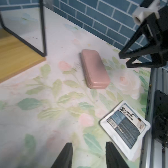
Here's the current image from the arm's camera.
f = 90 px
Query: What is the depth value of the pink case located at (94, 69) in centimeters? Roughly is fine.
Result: 30
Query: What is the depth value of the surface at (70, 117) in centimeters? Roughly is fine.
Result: 22
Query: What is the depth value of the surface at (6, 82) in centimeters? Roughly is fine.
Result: 24
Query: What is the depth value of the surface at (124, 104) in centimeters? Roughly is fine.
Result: 27
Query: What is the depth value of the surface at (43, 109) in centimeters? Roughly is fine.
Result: 22
